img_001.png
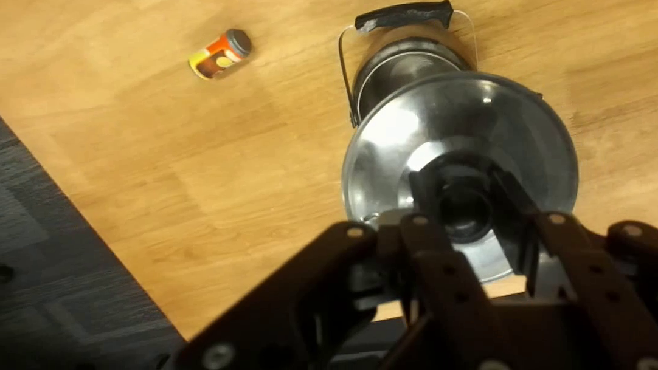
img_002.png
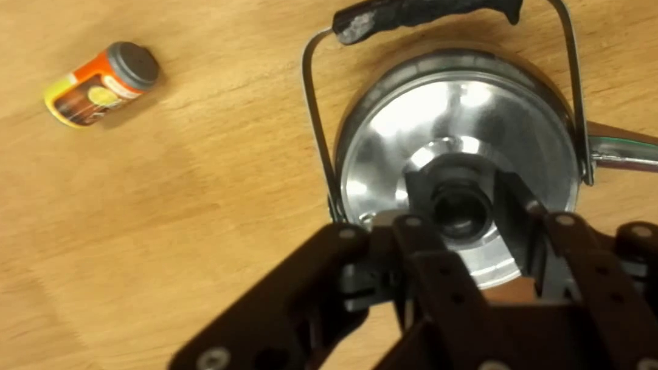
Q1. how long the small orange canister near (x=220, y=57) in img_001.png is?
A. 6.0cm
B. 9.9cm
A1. A. 6.0cm

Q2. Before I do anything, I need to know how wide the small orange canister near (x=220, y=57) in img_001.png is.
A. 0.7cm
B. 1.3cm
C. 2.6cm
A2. C. 2.6cm

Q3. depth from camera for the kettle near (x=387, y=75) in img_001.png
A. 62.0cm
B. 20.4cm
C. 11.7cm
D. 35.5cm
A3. D. 35.5cm

